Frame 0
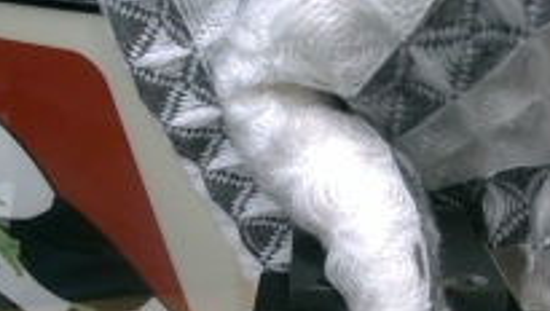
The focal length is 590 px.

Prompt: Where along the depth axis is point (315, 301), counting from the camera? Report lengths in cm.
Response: about 7.5cm

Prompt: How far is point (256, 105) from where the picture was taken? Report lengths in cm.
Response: about 7.4cm

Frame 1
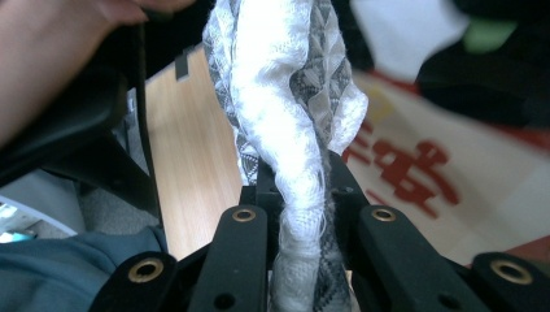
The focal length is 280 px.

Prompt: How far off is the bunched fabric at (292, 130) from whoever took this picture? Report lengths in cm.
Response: about 7.7cm

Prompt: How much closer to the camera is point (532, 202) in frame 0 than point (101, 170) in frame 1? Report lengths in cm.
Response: 28.9cm

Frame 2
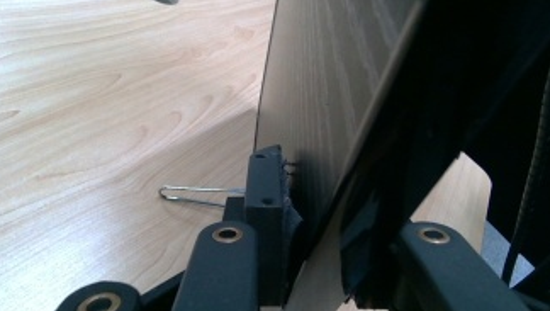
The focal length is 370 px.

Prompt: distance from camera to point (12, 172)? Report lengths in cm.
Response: about 24.5cm

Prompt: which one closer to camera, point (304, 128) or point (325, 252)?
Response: point (325, 252)

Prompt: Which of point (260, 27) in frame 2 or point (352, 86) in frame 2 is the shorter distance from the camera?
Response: point (352, 86) in frame 2

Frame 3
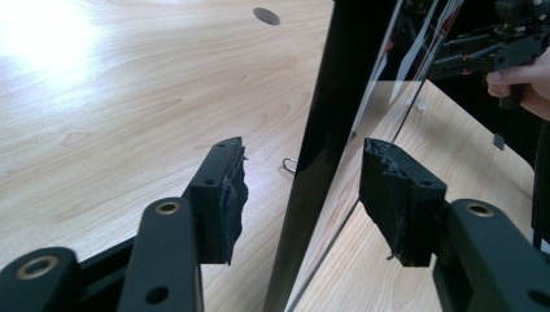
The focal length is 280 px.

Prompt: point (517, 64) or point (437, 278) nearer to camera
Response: point (437, 278)

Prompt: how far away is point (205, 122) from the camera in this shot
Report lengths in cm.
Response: about 28.6cm

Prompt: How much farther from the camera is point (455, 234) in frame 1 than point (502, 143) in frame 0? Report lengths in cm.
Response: 13.7cm

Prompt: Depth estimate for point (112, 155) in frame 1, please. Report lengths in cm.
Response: about 36.7cm

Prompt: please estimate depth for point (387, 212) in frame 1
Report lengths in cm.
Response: about 7.4cm

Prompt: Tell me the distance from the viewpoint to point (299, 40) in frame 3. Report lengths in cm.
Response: about 46.2cm

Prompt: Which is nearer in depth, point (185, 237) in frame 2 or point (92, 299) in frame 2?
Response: point (92, 299) in frame 2

